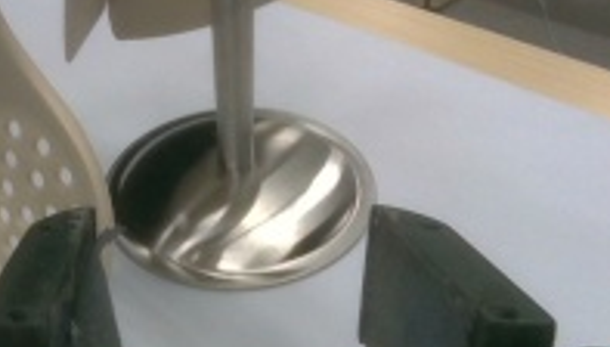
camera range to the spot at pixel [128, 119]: 41 cm
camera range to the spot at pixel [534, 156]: 41 cm
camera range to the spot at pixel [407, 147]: 41 cm
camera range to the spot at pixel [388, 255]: 10 cm
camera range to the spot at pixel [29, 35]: 47 cm
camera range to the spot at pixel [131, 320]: 30 cm
